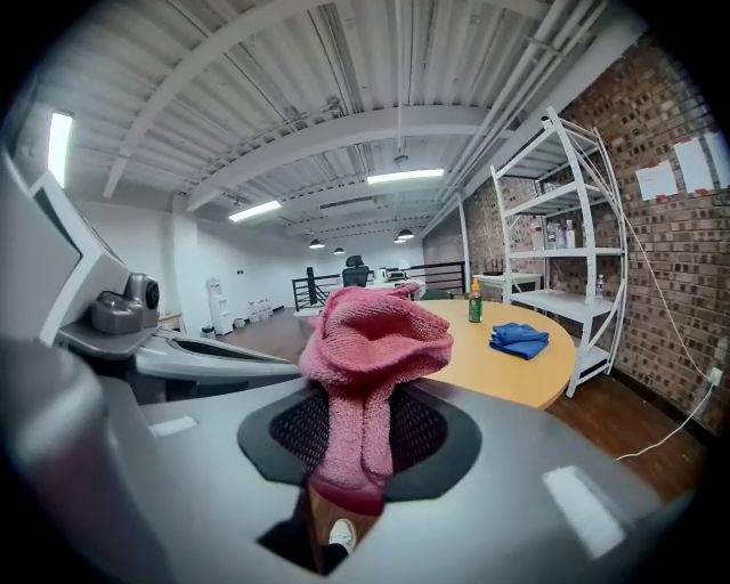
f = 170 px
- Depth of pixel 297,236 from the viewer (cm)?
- approx. 626.4 centimetres
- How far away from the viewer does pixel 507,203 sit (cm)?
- approx. 197.6 centimetres
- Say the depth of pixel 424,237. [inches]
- approx. 207.6 inches
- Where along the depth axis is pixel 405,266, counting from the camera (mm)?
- approx. 3063 millimetres
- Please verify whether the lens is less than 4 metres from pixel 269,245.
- nope
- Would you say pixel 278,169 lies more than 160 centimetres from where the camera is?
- yep
